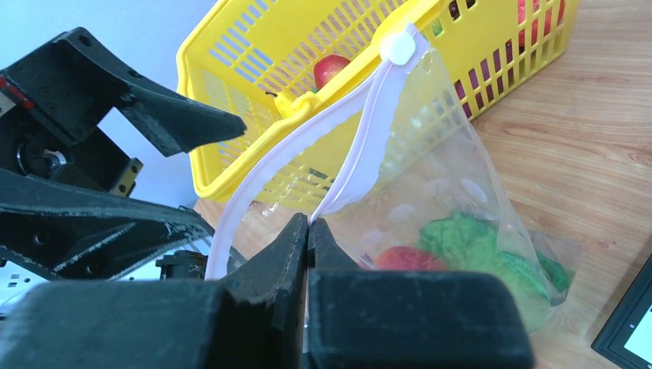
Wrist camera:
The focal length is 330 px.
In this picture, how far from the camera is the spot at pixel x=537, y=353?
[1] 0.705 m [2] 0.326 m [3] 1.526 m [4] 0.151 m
2
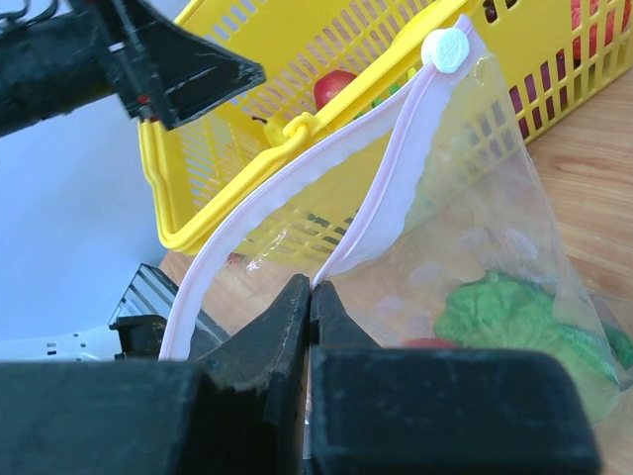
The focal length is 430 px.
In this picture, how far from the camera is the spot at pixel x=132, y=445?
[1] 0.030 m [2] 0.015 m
1
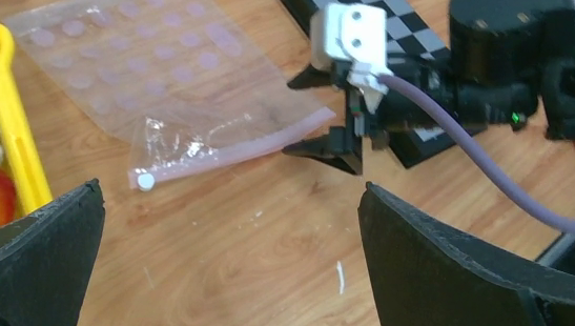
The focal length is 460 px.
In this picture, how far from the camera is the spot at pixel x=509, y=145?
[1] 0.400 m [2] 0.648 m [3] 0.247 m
2
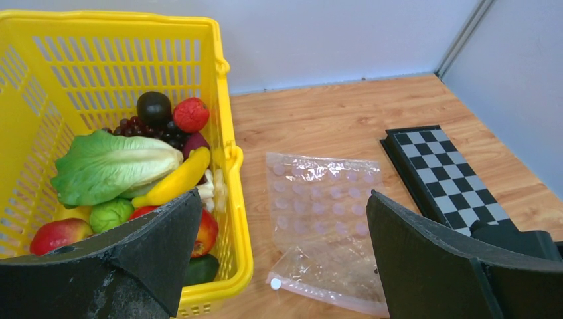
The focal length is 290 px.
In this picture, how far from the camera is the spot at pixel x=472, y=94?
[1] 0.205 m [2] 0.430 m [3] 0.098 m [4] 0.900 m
4
